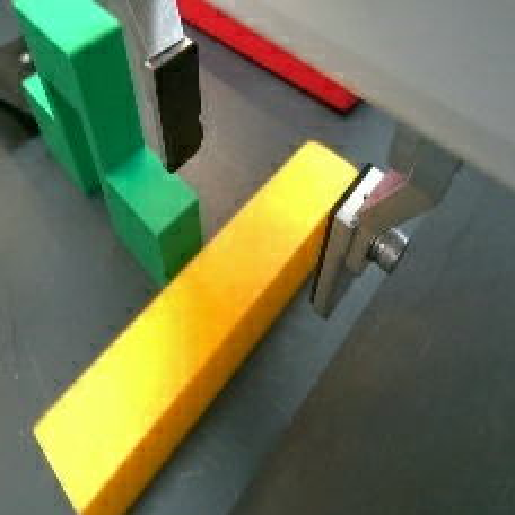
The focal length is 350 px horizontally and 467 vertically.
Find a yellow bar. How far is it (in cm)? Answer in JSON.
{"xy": [114, 430], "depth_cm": 14.8}
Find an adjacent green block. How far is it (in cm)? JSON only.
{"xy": [82, 100], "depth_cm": 17.6}
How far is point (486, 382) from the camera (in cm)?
12.1
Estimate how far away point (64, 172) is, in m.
0.277
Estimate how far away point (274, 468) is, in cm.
16.0
